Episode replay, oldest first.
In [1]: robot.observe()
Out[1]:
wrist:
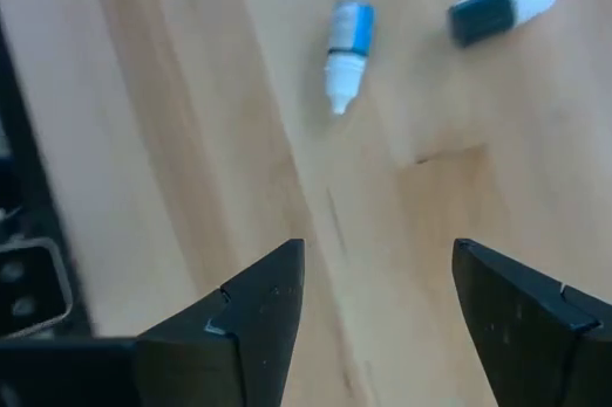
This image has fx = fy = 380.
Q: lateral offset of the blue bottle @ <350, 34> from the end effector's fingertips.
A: 1.2 cm to the left
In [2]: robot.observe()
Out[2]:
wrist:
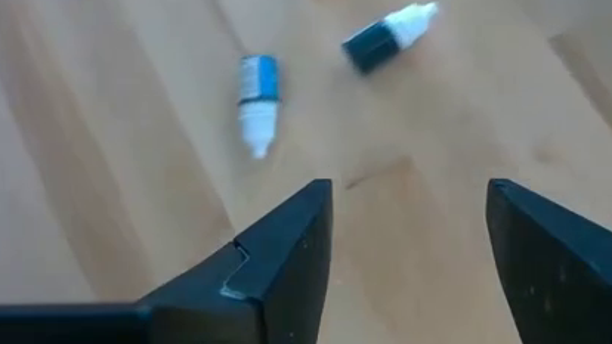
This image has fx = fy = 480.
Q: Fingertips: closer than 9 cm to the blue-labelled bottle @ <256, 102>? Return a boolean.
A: false
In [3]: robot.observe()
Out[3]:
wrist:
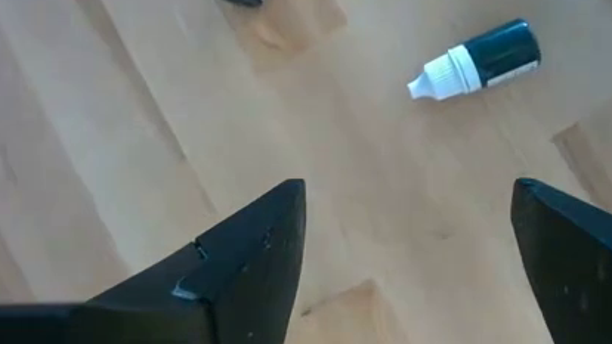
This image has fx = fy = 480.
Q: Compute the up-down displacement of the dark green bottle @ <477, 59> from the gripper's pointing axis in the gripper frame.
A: 1.7 cm up
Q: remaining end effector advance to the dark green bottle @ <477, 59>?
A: around 7.4 cm
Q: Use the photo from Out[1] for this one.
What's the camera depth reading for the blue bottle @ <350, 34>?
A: around 16.3 cm
